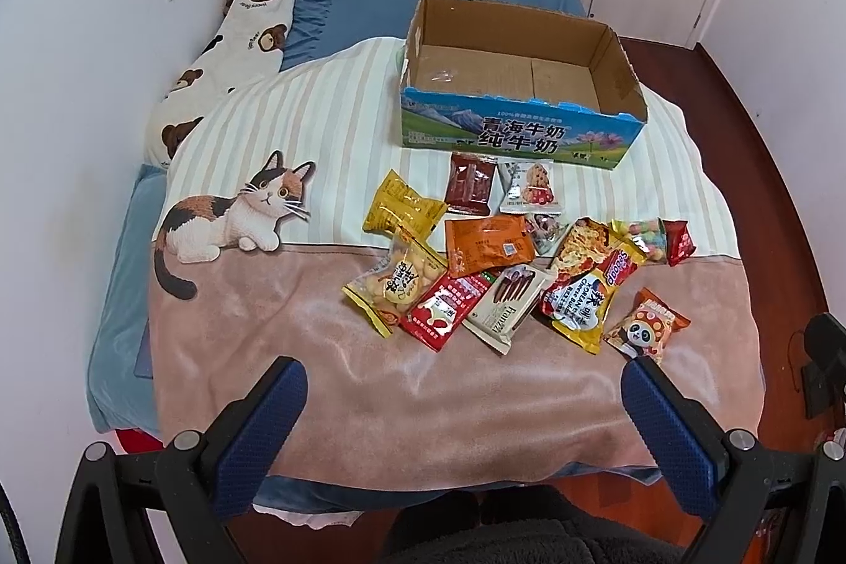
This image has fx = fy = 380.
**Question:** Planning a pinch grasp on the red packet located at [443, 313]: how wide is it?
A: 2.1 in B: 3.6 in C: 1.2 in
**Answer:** A

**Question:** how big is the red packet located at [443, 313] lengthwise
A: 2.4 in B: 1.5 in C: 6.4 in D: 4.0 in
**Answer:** D

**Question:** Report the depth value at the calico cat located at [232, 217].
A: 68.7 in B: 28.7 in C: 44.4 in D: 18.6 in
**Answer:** D

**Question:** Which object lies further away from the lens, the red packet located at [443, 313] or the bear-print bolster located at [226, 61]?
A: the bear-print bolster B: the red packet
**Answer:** A

